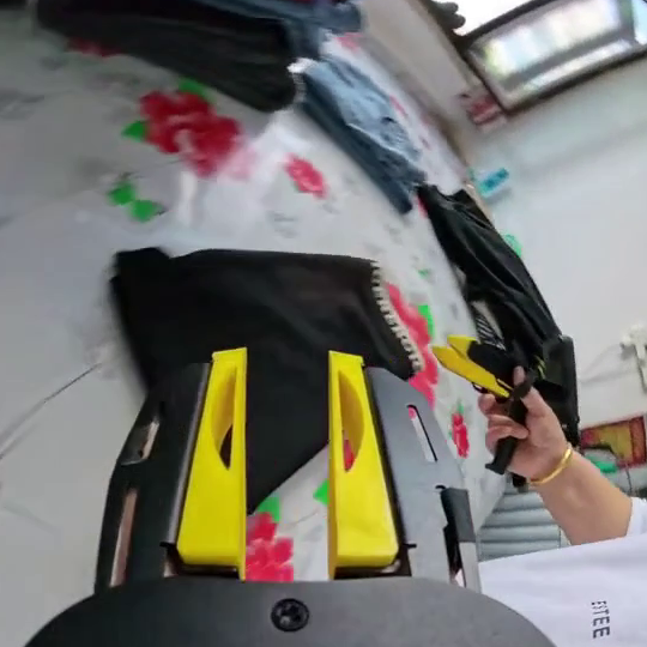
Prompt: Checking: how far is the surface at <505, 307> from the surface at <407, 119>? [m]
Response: about 1.070 m

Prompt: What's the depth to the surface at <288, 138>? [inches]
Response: about 20.6 in

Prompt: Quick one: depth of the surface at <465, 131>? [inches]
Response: about 96.6 in

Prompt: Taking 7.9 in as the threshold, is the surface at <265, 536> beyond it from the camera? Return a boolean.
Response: true

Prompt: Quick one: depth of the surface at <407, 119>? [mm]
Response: about 1440 mm

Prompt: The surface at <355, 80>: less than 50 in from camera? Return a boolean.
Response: true

